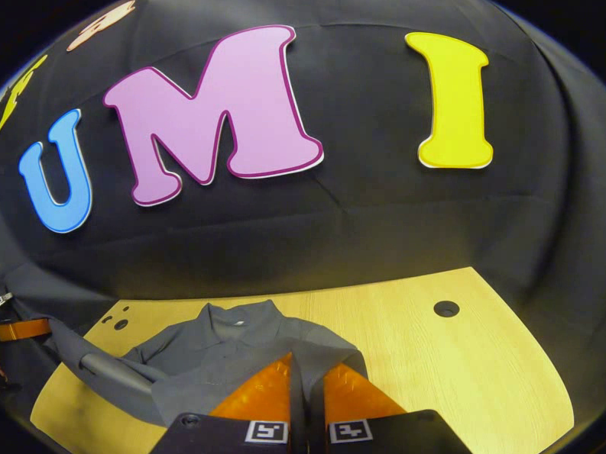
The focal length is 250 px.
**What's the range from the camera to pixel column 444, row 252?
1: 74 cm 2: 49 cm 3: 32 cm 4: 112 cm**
2

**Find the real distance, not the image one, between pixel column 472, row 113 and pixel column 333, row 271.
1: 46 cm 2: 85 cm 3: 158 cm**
1

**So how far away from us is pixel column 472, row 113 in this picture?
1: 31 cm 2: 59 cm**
1

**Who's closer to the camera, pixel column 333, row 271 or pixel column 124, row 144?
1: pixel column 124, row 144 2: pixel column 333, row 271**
1

